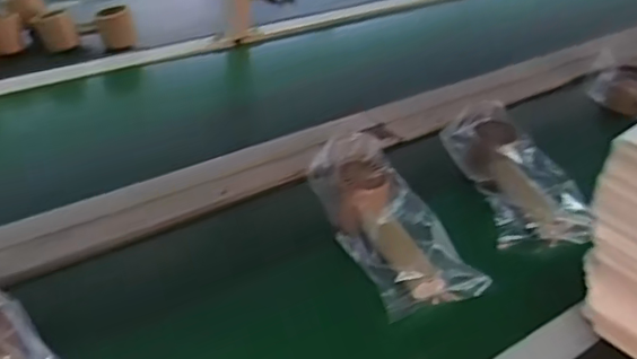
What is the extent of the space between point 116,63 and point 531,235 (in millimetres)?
688

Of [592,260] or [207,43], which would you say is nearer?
[592,260]

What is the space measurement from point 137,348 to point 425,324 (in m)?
0.338

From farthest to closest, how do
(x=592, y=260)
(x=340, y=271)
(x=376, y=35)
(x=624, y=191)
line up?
(x=376, y=35), (x=340, y=271), (x=592, y=260), (x=624, y=191)

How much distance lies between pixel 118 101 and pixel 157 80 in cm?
7.7

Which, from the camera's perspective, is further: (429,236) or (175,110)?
(175,110)

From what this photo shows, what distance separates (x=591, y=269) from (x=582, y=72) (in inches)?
19.71

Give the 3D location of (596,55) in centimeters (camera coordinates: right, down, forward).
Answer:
(39.2, -17.4, 94.0)

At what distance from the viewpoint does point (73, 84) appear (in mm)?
1073

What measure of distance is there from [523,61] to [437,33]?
0.464ft

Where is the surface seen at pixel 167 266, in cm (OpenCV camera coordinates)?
(-18.2, 10.6, 80.7)

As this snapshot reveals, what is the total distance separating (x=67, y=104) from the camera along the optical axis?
3.595 feet

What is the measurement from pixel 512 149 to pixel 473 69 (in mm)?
301

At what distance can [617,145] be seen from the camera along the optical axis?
1.543 feet

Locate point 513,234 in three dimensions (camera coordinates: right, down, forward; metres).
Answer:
(0.197, 0.055, 0.674)

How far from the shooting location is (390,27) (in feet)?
3.515

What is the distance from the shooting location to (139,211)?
75.5cm

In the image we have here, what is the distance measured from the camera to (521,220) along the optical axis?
0.691 m

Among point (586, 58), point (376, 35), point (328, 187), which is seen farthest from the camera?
point (376, 35)

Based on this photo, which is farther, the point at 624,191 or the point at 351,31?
the point at 351,31

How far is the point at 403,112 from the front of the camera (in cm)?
90.7

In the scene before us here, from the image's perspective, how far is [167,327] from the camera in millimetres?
801

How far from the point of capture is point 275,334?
0.769 meters
